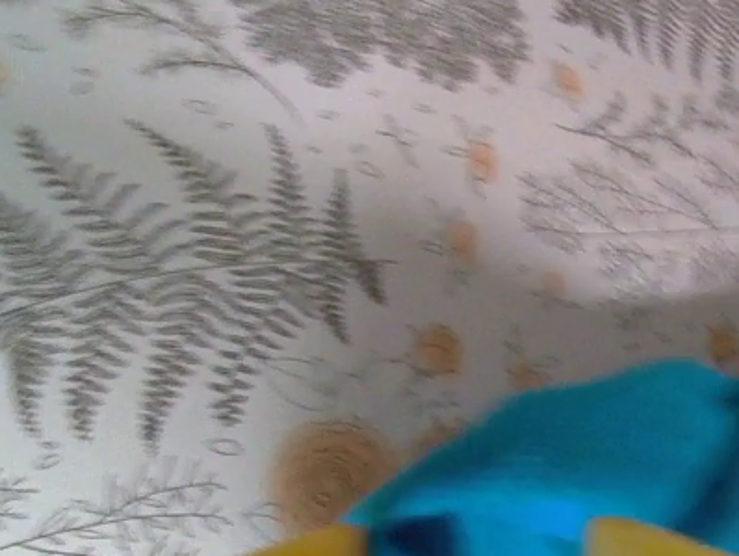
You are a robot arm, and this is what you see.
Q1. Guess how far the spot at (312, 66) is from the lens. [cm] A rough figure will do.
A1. Looks like 26cm.

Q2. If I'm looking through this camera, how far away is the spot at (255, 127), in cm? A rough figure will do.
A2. The spot at (255, 127) sits about 25cm away.

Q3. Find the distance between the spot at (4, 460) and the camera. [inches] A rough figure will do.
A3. It's 8in away.

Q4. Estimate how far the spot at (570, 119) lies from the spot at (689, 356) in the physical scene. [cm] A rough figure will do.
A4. The distance is about 11cm.

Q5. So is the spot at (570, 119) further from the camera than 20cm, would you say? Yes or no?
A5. Yes

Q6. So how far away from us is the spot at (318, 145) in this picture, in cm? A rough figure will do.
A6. I'd say 26cm.

